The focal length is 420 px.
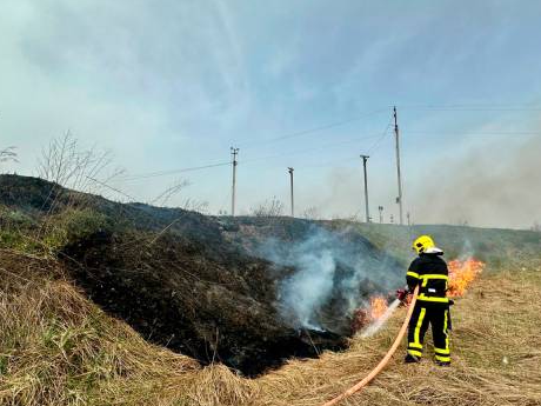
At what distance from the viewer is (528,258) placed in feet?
50.5

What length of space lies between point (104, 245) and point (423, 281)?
206 inches

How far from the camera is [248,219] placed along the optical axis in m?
12.5

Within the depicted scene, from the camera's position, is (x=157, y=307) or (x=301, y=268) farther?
(x=301, y=268)

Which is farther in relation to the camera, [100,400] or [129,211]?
[129,211]

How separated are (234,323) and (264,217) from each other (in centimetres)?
621

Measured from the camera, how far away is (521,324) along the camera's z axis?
7.49m

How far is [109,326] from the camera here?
5.52 metres

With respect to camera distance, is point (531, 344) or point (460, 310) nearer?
point (531, 344)

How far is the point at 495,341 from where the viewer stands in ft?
21.1

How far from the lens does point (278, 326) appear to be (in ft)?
24.0

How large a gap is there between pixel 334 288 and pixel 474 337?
153 inches

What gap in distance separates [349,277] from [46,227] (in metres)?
7.29

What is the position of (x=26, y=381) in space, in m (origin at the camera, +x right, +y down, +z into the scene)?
(-2.42, 1.78, 4.13)

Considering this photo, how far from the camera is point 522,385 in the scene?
15.6 ft

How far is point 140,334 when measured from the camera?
5675mm

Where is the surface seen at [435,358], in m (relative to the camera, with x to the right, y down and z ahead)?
(2.23, 2.10, 5.61)

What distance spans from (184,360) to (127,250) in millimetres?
2624

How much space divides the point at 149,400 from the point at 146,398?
0.17ft

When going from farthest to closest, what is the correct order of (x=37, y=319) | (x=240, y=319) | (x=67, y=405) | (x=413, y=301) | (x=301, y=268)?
(x=301, y=268) → (x=240, y=319) → (x=413, y=301) → (x=37, y=319) → (x=67, y=405)

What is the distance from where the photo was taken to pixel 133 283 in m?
6.61

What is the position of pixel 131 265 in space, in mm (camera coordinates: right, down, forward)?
(-2347, 1056, 7052)

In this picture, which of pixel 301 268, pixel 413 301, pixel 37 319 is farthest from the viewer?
pixel 301 268
